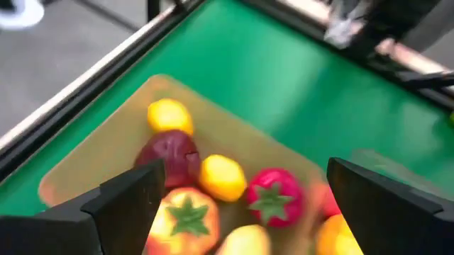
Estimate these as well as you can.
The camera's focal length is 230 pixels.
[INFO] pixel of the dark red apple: (172, 156)
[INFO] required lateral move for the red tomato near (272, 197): right
